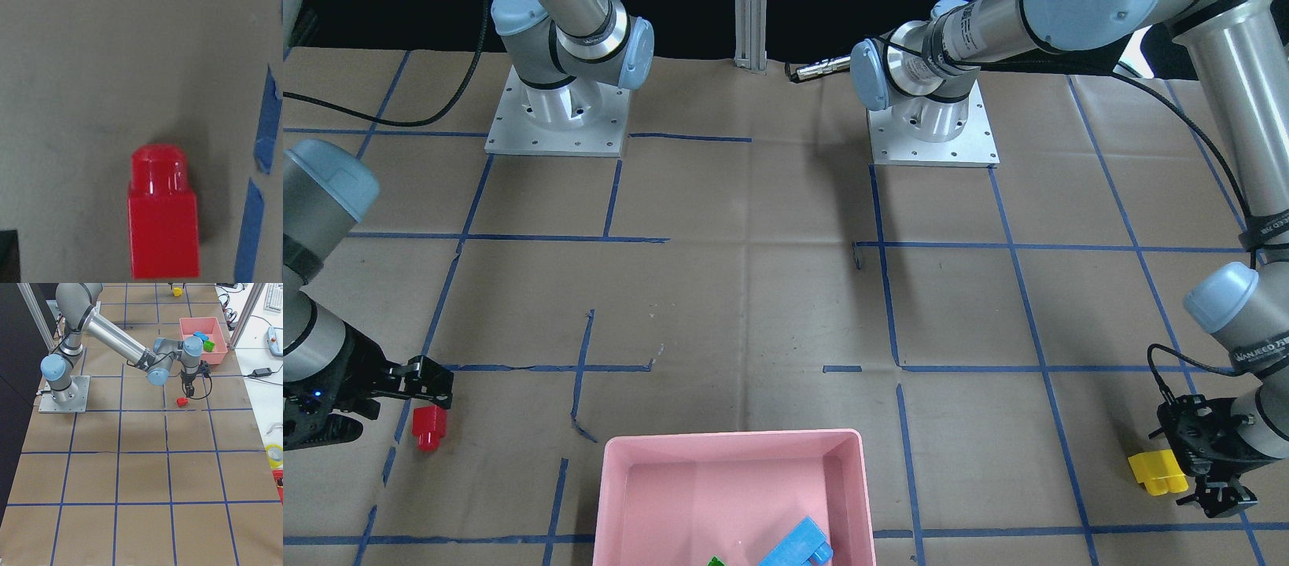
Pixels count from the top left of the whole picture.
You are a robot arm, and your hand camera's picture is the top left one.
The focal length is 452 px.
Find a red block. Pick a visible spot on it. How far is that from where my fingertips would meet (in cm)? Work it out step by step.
Where the fingertips would meet: at (149, 240), depth ≈ 16.0 cm
Red block: at (162, 225), depth ≈ 20.3 cm
Ahead = object depth − fingertip depth = 20.3 − 16.0 = 4.3 cm
Right of the fingertips ≈ 0.9 cm
Down from the fingertips ≈ 0.9 cm
Distance = √(ahead² + right² + down²) = √(4.3² + 0.9² + 0.9²) = 4.5 cm
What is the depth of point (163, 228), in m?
0.20
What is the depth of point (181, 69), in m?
0.23
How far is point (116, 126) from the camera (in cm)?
23.4
